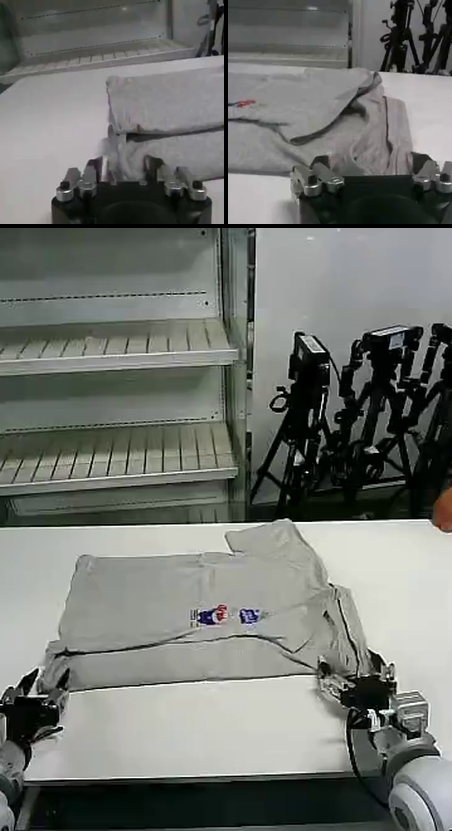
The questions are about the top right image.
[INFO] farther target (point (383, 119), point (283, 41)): Point (283, 41)
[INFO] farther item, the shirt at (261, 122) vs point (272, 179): The shirt at (261, 122)
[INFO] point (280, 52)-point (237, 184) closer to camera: Point (237, 184)
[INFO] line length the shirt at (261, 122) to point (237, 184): 98 millimeters
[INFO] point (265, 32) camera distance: 1320 millimeters
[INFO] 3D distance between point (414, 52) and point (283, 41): 809 millimeters
